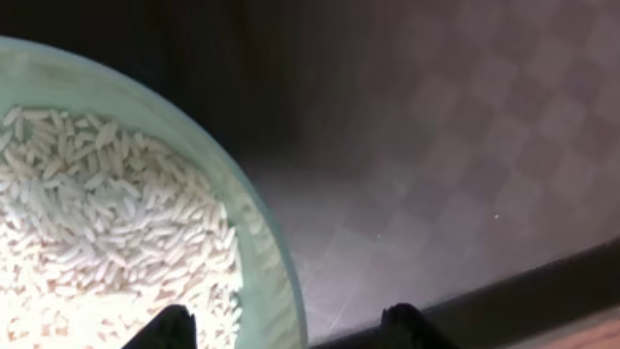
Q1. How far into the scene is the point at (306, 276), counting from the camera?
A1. approximately 0.146 m

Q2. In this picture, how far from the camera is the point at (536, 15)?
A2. approximately 0.141 m

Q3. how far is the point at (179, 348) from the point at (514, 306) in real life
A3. approximately 0.104 m

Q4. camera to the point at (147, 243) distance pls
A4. approximately 0.123 m

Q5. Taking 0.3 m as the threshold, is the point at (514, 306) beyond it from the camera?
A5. no

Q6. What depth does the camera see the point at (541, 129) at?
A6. approximately 0.148 m

